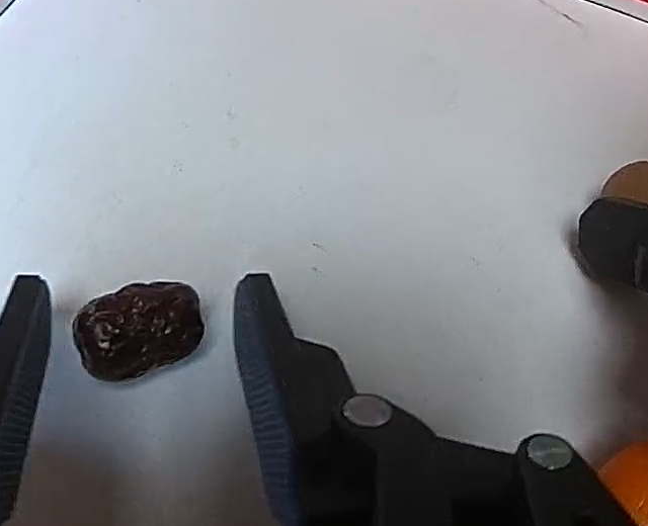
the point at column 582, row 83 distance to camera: 192 mm
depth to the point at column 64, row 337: 127 mm
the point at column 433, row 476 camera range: 75 mm
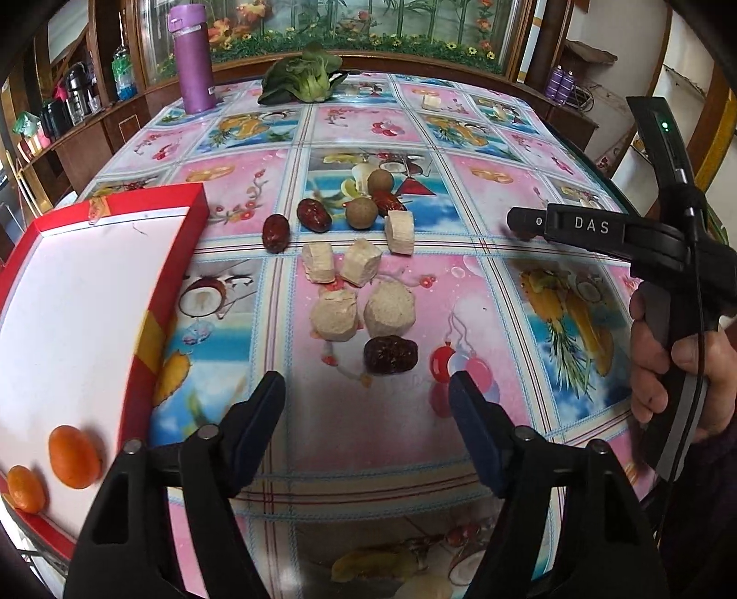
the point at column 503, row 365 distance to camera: 144 mm
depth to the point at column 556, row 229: 124 mm
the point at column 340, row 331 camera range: 137 mm
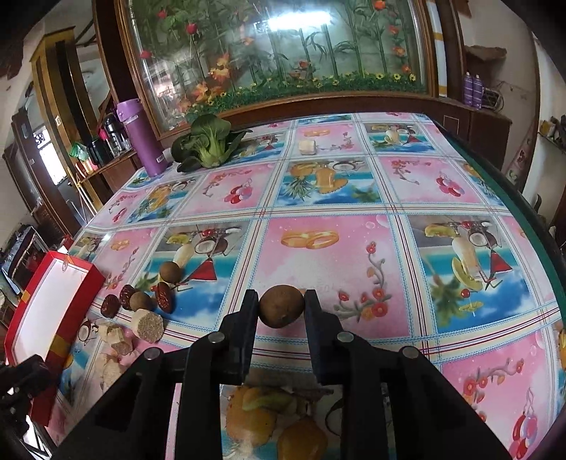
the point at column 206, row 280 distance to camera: 192 mm
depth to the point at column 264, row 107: 1050 mm
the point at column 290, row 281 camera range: 174 mm
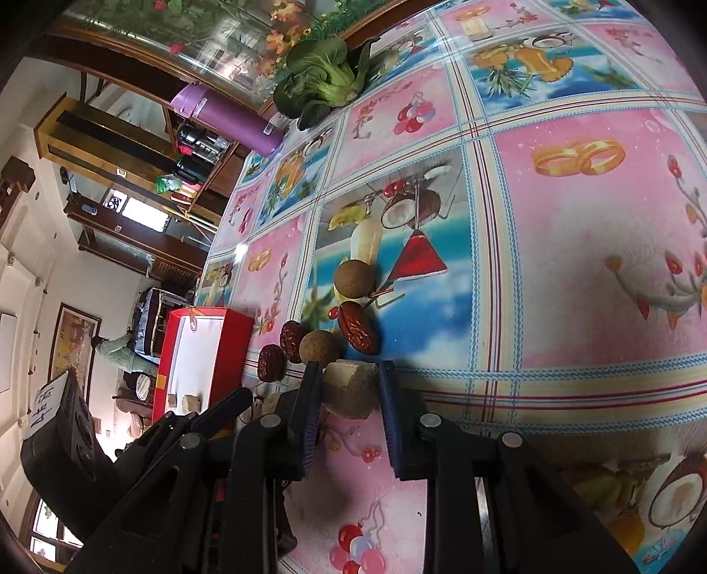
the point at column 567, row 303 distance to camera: 79 mm
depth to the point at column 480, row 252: 113 mm
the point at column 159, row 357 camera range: 2977 mm
